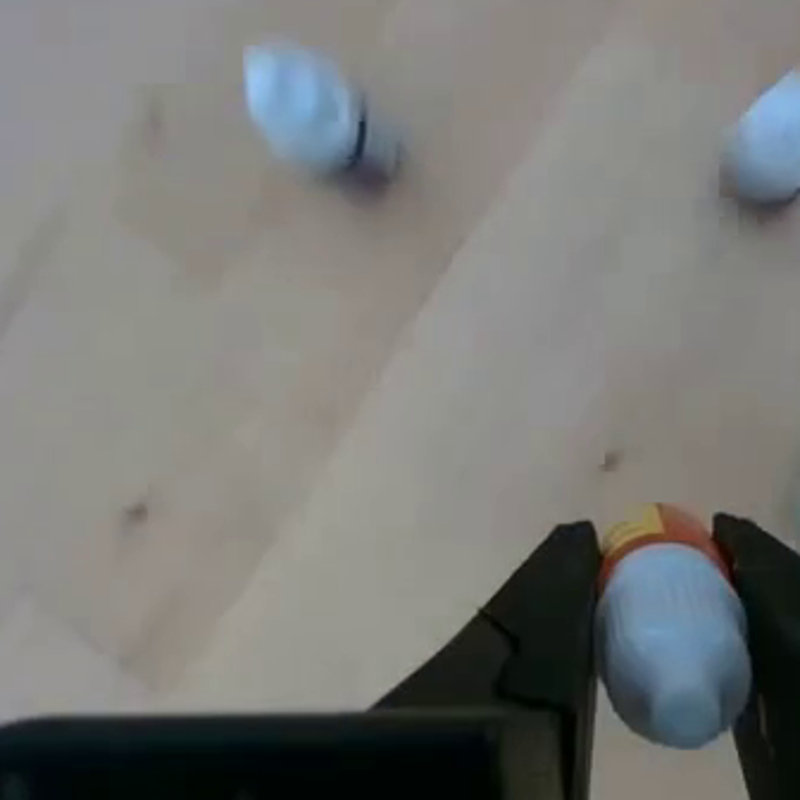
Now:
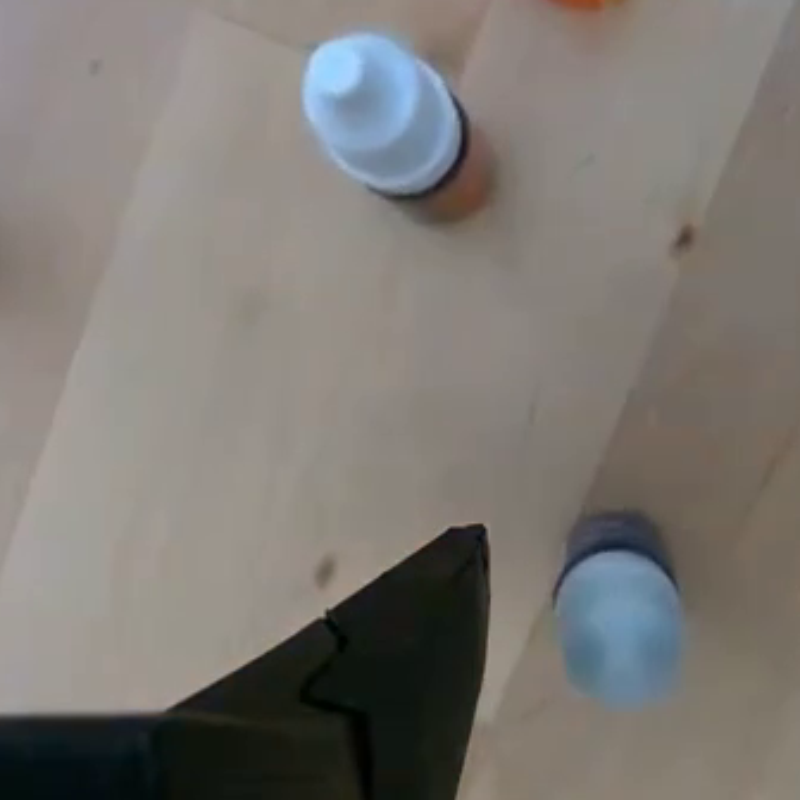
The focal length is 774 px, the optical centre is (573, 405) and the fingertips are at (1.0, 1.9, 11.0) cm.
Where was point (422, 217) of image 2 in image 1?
[747, 206]
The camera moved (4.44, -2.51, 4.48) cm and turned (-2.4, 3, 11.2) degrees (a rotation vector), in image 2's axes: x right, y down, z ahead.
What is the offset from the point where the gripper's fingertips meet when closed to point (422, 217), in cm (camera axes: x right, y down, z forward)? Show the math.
Same point in image 1: (747, 206)
Lens distortion: small
Corrected for the turn = (747, 206) rotated by (2.4, -3, -11.2) degrees = (662, 147)
Disparity in x = 662 - 422 = 240 px
Pixels from centre = 662 - 573 = 89 px
Depth = (focal length * move right - pixels from centre * move ahead) / disparity = (774 * 4.44 - 89 * 4.48) / 240 = (3436.56 - 398.72) / 240 = 3037.84 / 240 = 12.7 cm
Right of the camera = (x - centre x) * depth / focal length = (422 - 573) * 12.7 / 774 = -2.5 cm
Down from the camera = (y - centre y) * depth / focal length = (217 - 405) * 12.7 / 774 = -3.1 cm
From the fingertips = (right, down, depth) - fingertips = (-2.5, -3.1, 12.7) - (1.0, 1.9, 11.0) = (-3.5, -5.0, 1.7) cm
Would the fingertips close on that exact spot? no
